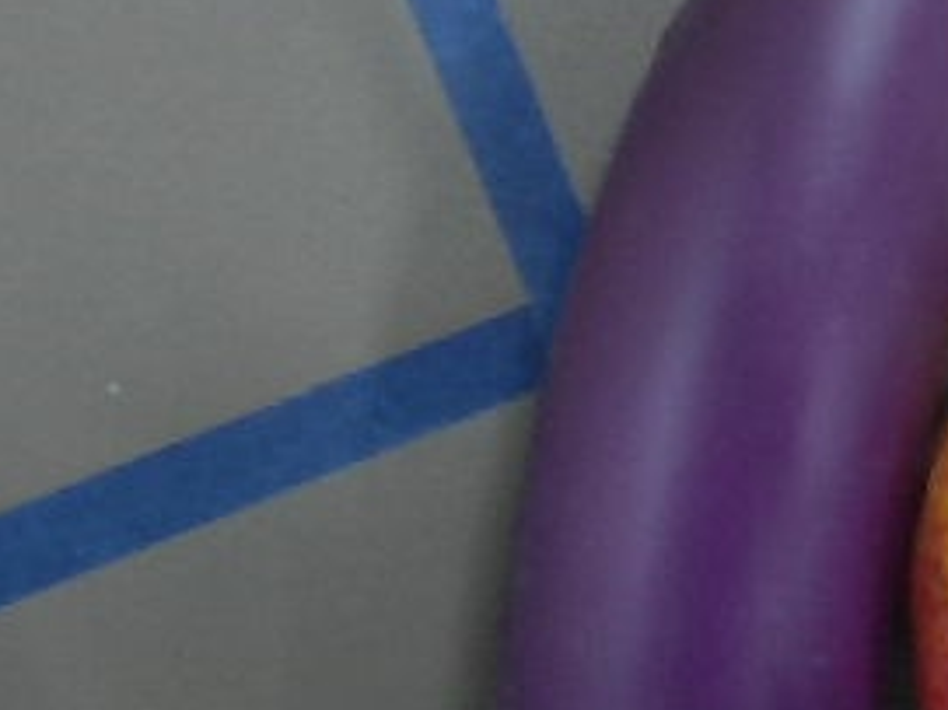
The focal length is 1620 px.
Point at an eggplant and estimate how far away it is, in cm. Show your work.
Position in the image: (764, 292)
Edge pixels: (538, 400), (920, 472)
Apparent size = √((920 - 538)² + (472 - 400)²) = 389 px
Physical size ≈ 4.1 cm
Depth = focal length · physical size / apparent size = 1620 · 4.1 / 389 = 17.1 cm
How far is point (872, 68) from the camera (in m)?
0.17
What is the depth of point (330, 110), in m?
0.19
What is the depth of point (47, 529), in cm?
18.4
